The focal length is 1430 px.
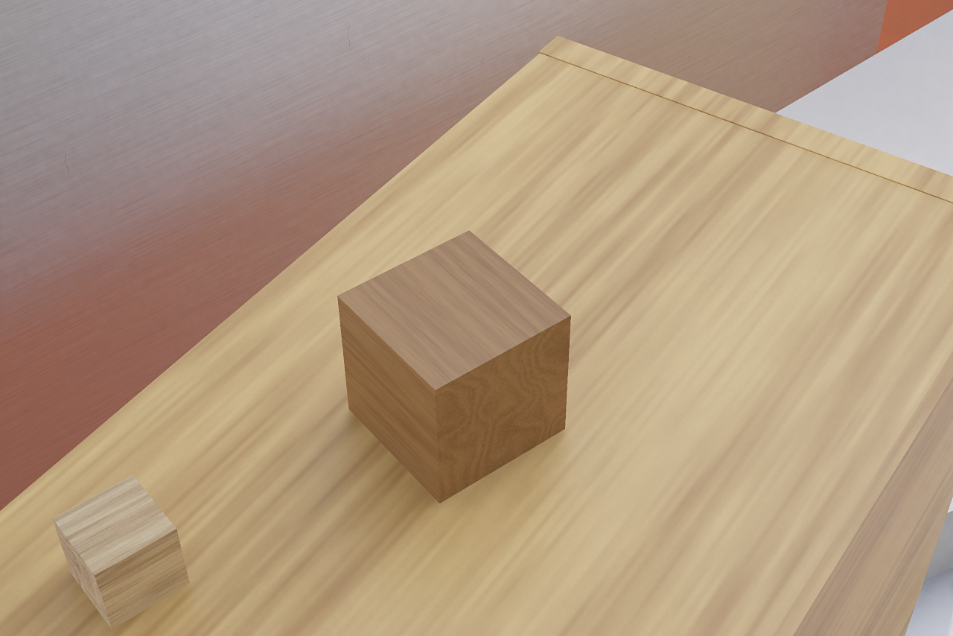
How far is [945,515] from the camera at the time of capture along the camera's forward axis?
57.2 cm

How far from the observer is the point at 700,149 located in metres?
0.503

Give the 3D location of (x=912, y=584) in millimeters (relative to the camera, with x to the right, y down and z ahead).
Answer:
(174, 106, 569)

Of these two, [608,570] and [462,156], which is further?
[462,156]

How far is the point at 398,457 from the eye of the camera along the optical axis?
1.304 ft

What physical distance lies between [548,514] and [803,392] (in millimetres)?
88

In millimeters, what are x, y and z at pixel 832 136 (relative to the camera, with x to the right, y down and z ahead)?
(127, -64, 507)

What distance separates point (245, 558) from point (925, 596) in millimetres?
460

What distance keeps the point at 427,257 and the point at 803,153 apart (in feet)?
0.564

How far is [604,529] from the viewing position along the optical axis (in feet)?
1.249

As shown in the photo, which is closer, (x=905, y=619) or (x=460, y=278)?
(x=460, y=278)

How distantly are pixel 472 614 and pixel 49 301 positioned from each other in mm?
571

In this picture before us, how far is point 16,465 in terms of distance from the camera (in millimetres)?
918

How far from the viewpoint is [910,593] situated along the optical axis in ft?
1.892

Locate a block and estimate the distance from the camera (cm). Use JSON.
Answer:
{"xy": [122, 550], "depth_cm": 34.8}

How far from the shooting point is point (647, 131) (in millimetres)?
511

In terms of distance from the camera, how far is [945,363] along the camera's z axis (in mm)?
425
